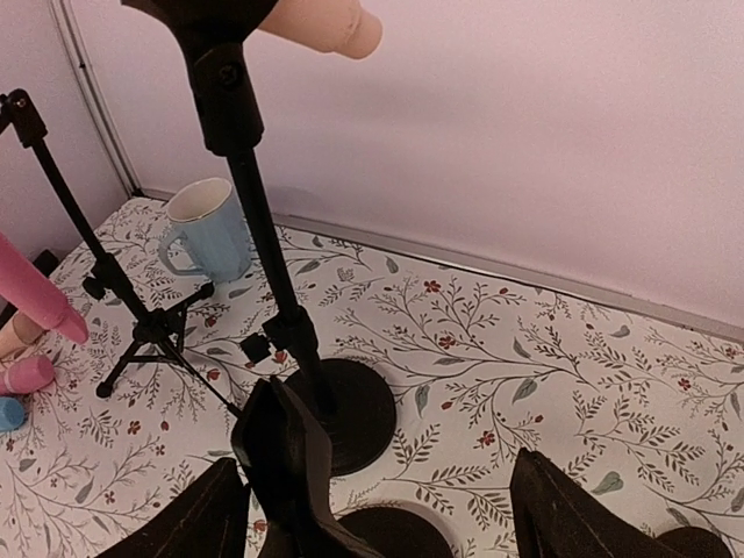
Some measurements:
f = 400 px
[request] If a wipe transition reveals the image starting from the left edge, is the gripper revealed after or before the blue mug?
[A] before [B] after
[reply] B
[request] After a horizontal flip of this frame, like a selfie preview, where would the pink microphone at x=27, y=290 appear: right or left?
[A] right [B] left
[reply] A
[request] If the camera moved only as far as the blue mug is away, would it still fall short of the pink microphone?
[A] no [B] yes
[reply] A
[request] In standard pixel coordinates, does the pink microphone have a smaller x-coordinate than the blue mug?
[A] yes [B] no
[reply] A
